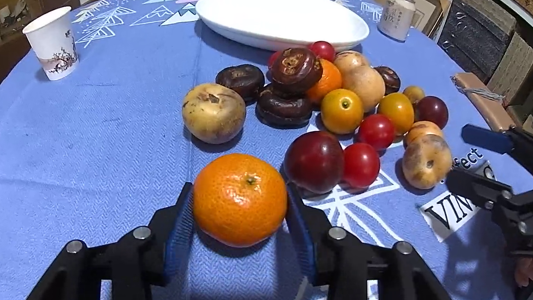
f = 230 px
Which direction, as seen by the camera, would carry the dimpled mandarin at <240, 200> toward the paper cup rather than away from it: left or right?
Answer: left
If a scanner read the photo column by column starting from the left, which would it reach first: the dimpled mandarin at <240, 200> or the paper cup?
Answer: the paper cup
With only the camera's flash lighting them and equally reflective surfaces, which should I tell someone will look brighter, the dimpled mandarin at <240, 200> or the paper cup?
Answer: the dimpled mandarin
